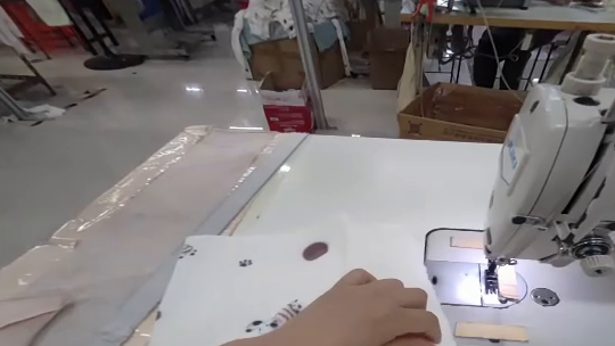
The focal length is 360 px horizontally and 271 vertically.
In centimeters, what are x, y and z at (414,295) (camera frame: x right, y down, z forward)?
(7.3, 11.3, 23.3)

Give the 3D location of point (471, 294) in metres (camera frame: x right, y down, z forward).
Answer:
(0.145, 0.141, 0.282)

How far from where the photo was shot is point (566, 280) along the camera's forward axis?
27.5 cm

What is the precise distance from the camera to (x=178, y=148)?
0.623 m

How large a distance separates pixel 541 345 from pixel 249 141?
529 mm

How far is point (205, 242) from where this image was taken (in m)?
0.401

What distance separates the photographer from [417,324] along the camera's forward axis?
212 mm

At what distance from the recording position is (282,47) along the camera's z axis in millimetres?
2619

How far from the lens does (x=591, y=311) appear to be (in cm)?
23.9

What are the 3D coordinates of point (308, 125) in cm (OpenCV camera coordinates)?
(2.7, -30.2, 211.1)

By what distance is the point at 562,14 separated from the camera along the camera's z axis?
1525 mm

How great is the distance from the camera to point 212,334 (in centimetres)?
29.2

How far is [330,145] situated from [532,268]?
37.4 centimetres

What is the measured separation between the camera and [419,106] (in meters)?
1.528
